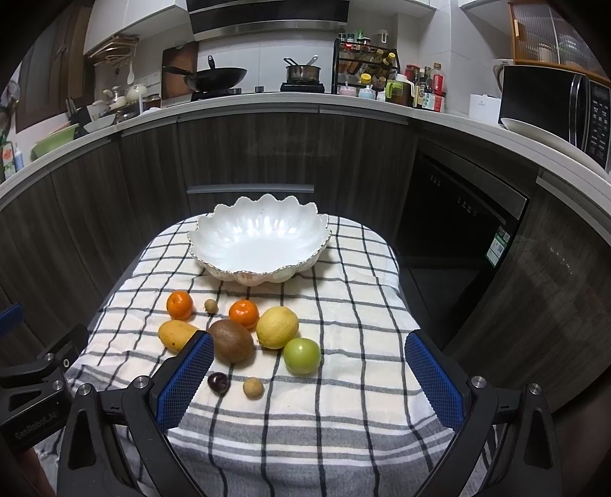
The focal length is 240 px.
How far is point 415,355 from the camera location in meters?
0.095

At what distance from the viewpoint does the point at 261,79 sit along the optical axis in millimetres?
1076

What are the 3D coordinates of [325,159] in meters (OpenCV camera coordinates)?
(0.067, -0.411, 0.883)

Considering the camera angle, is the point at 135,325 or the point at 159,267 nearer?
the point at 135,325

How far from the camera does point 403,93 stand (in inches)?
32.85

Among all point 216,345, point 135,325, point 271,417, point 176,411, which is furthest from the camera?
point 135,325

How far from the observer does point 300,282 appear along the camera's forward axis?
0.430m

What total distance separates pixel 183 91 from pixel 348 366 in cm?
167.8

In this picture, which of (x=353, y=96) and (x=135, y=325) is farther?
(x=353, y=96)

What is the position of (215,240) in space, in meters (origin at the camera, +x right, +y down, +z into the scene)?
(-0.206, -0.050, 0.490)

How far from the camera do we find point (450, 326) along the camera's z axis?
601mm

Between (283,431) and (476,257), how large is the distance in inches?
22.23

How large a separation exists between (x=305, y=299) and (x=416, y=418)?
25.7cm

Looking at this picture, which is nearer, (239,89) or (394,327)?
(394,327)

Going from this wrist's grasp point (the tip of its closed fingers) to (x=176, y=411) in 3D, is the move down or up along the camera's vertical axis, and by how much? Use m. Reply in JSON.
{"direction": "down", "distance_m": 0.019}

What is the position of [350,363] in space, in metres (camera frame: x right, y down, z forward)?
(0.057, 0.138, 0.301)

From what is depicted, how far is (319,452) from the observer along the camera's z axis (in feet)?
0.663

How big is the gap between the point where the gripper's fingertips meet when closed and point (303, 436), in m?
0.186

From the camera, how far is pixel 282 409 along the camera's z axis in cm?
24.5

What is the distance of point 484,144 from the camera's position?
15.85 inches

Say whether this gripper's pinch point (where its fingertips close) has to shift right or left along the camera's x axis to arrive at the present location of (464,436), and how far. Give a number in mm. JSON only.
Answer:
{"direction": "right", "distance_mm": 42}

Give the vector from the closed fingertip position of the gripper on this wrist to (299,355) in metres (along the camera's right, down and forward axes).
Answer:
(-0.012, 0.075, 0.139)

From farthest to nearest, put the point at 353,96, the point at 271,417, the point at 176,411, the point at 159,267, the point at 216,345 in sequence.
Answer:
the point at 353,96
the point at 159,267
the point at 216,345
the point at 271,417
the point at 176,411

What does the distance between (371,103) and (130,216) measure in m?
1.276

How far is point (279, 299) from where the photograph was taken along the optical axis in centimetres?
39.5

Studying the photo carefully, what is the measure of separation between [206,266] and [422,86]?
1.134 m

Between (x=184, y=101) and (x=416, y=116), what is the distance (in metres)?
1.355
